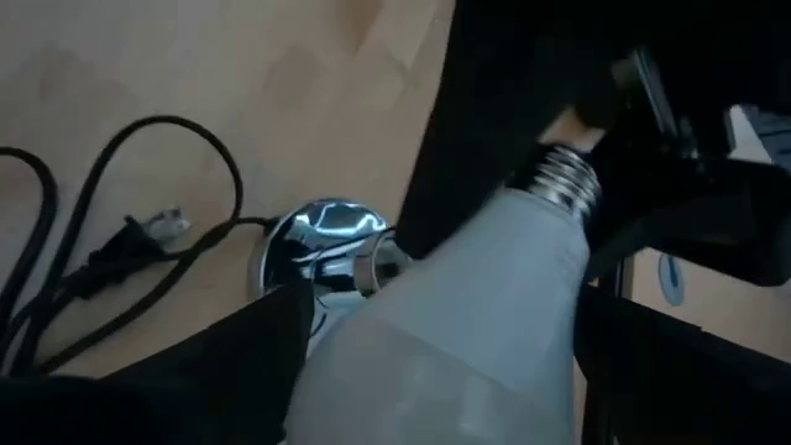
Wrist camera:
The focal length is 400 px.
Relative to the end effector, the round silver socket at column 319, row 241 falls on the left.
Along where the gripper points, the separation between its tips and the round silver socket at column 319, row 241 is 0.133m.
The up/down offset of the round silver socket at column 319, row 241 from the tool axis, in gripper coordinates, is 0.041m down.
